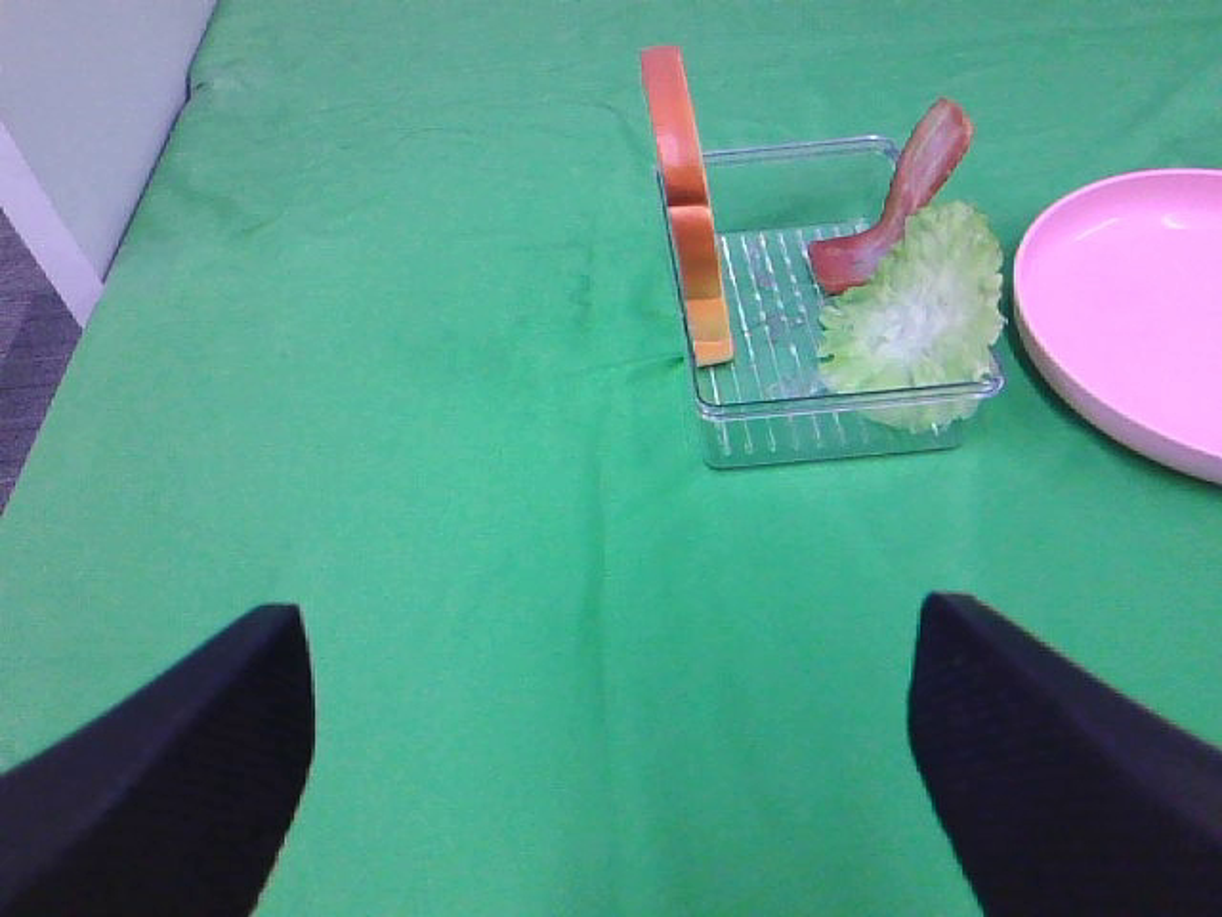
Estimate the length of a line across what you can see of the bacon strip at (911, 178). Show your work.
Actual size ~ 11.0 cm
Edge pixels: (820, 284), (967, 115)
Apparent size = sqrt((967 - 820)**2 + (284 - 115)**2) = 224 px
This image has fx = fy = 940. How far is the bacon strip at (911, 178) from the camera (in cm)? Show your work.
Distance from the camera = focal length * actual size / apparent size = 940 * 11.0 / 224 = 46.2 cm
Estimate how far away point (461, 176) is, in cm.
60.6
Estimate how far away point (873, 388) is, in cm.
46.4
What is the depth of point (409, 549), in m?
0.423
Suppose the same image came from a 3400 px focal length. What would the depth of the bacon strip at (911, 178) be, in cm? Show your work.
Distance from the camera = focal length * actual size / apparent size = 3400 * 11.0 / 224 = 167.0 cm
